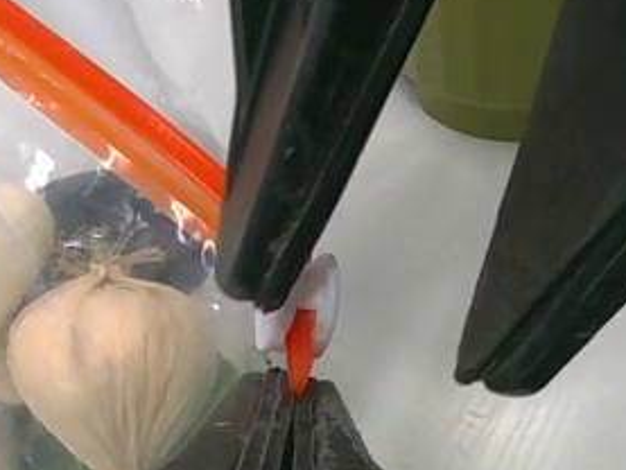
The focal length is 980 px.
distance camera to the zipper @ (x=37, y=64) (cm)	17.3
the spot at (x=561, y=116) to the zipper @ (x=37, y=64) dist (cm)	9.1
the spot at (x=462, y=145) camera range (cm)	44.7
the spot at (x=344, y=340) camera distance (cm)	38.5
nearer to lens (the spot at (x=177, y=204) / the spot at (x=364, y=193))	spot at (x=177, y=204)
